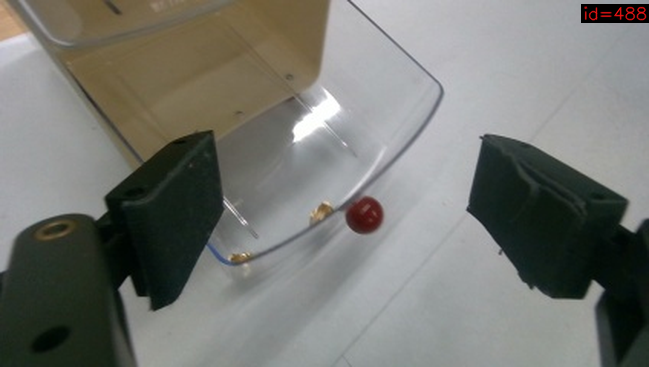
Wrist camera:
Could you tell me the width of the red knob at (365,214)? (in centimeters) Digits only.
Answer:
1.7
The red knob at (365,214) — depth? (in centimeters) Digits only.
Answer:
14.5
